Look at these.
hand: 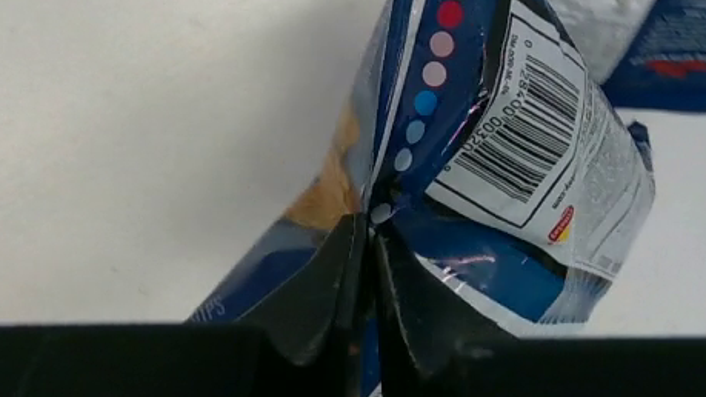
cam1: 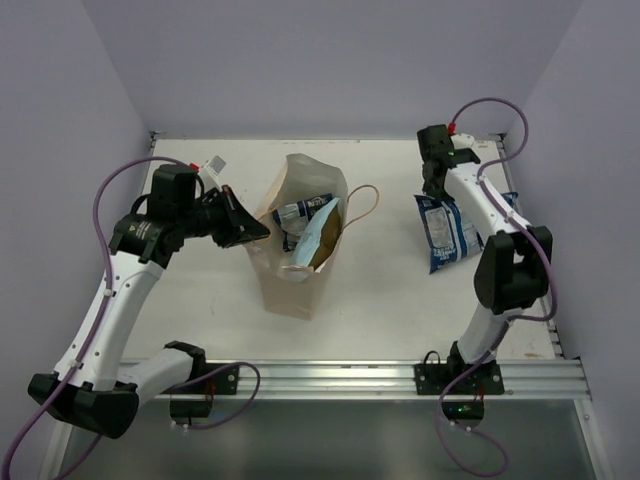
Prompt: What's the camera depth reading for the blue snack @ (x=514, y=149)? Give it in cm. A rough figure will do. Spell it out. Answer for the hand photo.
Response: Sixteen centimetres.

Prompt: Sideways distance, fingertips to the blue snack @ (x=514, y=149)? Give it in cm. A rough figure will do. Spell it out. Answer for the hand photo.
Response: Four centimetres to the right.

